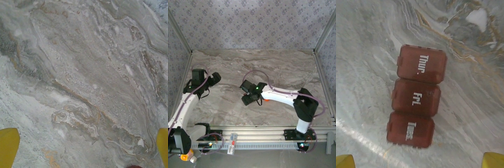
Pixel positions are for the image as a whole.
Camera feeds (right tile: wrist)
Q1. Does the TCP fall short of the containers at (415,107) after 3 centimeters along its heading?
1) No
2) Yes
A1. 2)

